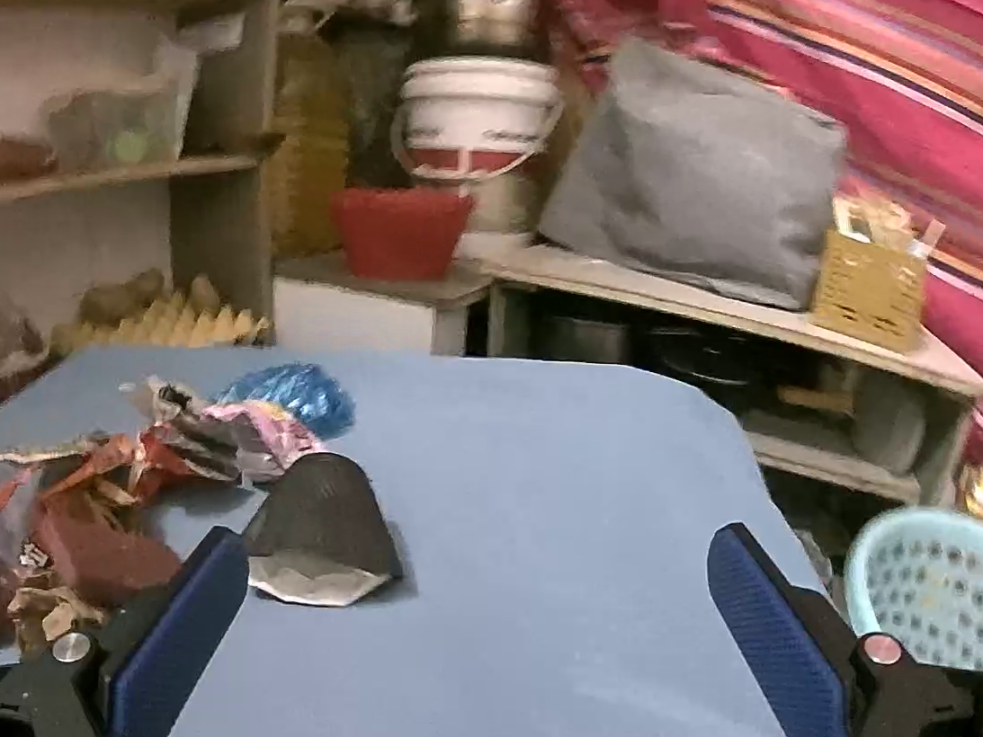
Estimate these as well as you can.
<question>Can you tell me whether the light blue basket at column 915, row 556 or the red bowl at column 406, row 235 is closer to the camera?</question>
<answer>It looks like the light blue basket is nearer.</answer>
